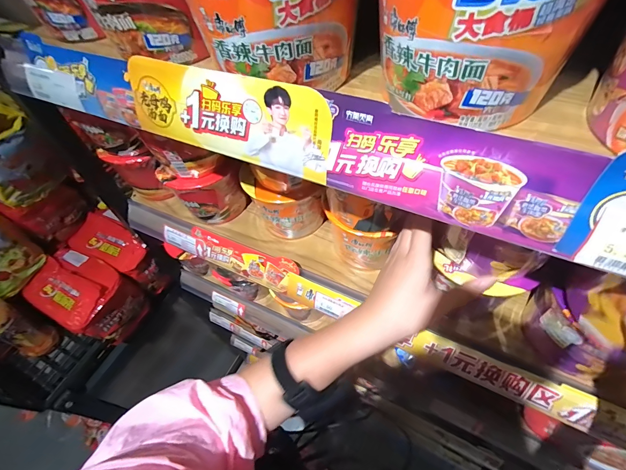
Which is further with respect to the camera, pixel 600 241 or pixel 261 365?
pixel 261 365

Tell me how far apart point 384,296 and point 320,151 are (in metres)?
0.15

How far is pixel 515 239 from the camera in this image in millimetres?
215

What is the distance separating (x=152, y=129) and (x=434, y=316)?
32.2 cm

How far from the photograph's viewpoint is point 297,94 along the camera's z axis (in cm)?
23.3

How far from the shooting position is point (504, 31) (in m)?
0.17

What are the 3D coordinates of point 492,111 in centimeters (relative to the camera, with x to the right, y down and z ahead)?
(11.7, -8.0, 21.1)

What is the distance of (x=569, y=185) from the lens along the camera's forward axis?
0.619 feet

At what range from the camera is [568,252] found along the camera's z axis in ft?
0.66

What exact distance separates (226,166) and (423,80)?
338 millimetres

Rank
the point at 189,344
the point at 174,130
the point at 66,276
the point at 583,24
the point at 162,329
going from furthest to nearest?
the point at 189,344 → the point at 162,329 → the point at 66,276 → the point at 174,130 → the point at 583,24

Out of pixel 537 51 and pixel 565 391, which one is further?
pixel 565 391

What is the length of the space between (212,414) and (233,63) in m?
0.31

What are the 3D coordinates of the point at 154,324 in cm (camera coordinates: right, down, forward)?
(-41.3, 23.3, 84.8)

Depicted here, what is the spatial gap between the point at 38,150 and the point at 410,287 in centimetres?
71.0

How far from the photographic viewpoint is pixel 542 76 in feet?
0.66

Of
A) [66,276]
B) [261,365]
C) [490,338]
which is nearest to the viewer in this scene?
[261,365]

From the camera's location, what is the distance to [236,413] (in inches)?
12.18

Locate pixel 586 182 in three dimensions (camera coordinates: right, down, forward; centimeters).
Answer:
(15.4, -3.0, 18.4)

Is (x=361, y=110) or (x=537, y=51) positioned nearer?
(x=537, y=51)

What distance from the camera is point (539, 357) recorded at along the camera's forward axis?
384 mm

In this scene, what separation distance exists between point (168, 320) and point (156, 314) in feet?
0.15

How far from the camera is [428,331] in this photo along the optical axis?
417mm
